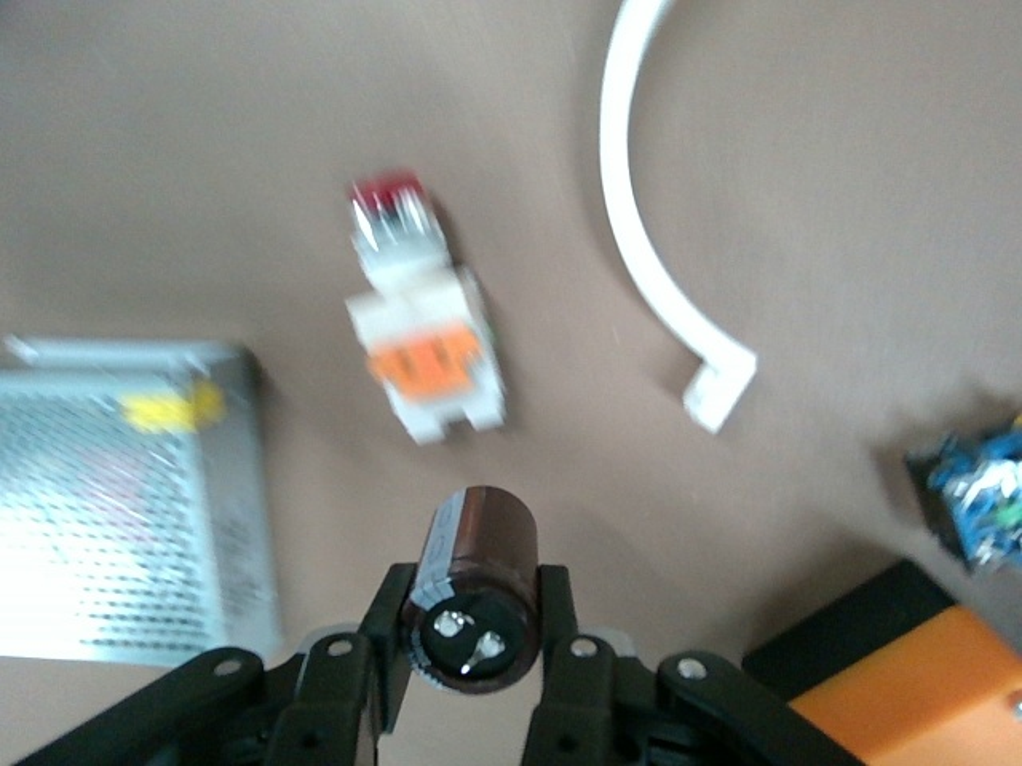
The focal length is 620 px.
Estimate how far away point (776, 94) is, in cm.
18.9
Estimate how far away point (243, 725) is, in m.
0.105
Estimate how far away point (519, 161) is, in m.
0.203
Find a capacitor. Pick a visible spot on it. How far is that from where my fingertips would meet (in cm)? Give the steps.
Where the fingertips would meet: pixel (477, 623), depth ≈ 16.4 cm
Capacitor: pixel (470, 615), depth ≈ 13.3 cm
Ahead = object depth - fingertip depth = 13.3 - 16.4 = -3.1 cm
Right of the fingertips ≈ 0.0 cm
Down from the fingertips ≈ -1.4 cm
Total distance = √(ahead² + right² + down²) = √((-3.1)² + 0.0² + (-1.4)²) = 3.4 cm
